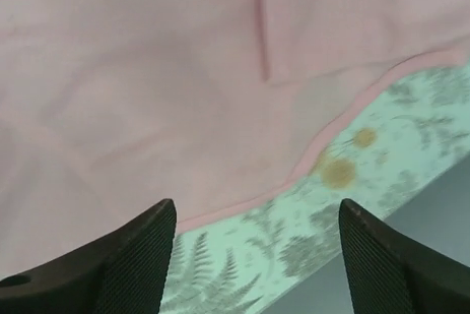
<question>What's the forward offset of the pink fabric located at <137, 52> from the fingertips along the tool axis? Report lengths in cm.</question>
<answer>about 14.2 centimetres</answer>
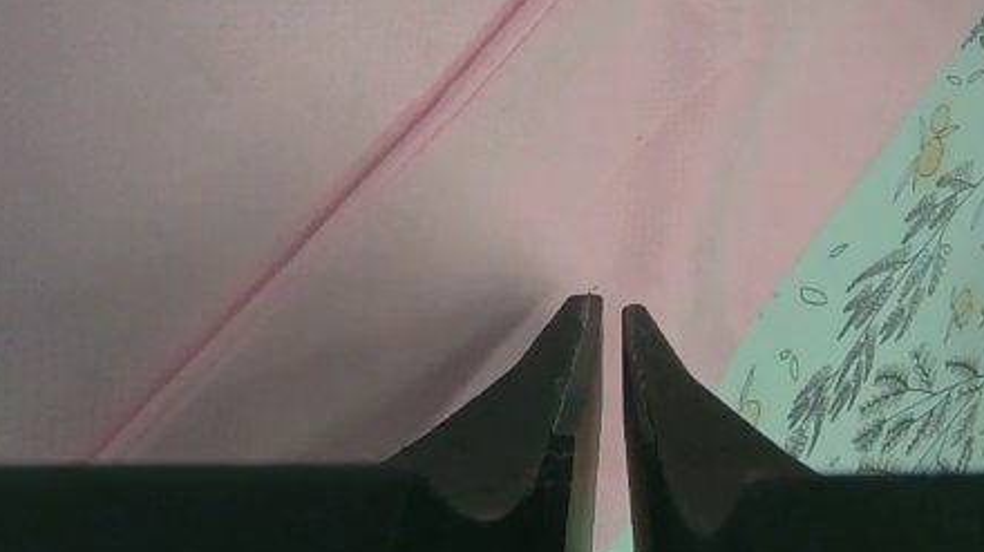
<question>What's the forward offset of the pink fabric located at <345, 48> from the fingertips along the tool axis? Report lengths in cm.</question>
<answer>about 1.9 centimetres</answer>
